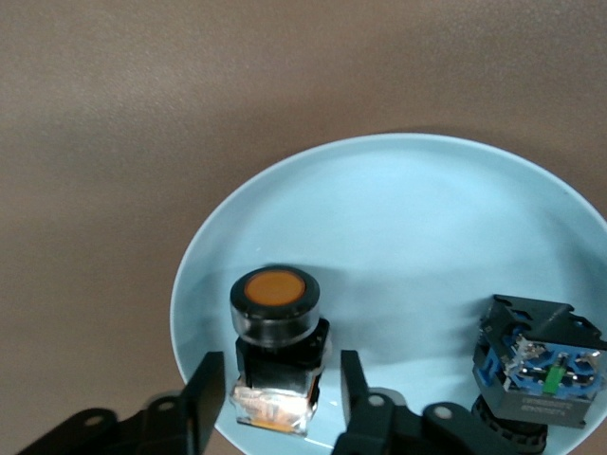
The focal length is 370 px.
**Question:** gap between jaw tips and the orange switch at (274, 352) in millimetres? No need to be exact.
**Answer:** 25 mm

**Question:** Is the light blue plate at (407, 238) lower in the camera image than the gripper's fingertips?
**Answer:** no

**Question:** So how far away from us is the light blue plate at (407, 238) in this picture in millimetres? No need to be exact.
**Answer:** 145 mm

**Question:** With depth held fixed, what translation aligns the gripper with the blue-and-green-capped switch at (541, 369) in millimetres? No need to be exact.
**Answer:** right 95 mm, up 15 mm

